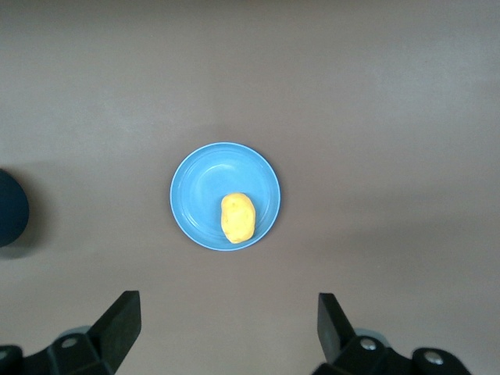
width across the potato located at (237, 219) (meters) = 0.06
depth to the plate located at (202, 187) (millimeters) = 562
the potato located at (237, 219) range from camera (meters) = 0.52
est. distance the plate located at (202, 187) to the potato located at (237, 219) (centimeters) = 9
